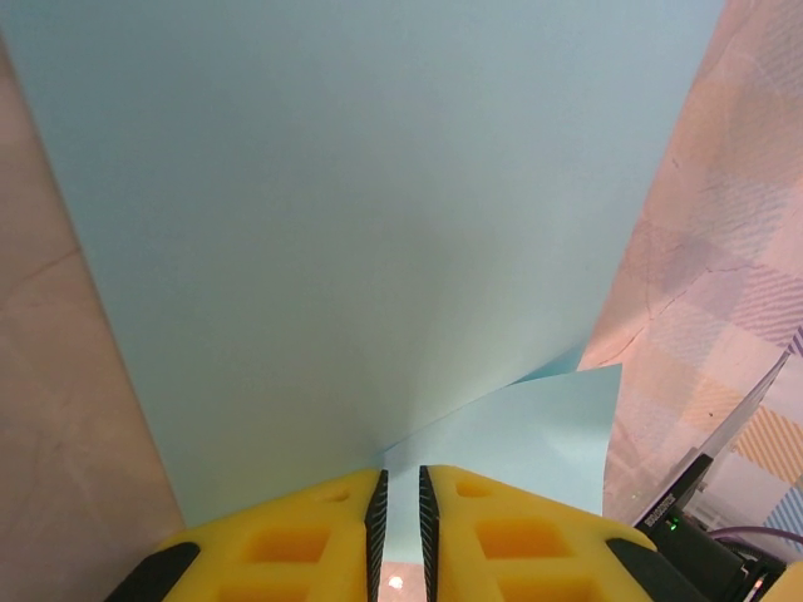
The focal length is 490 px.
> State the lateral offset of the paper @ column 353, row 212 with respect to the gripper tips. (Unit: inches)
It's 0.2 inches to the left.
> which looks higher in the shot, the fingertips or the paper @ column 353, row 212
In the shot, the paper @ column 353, row 212 appears higher than the fingertips.
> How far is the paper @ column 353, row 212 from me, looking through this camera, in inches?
Close to 2.3 inches.
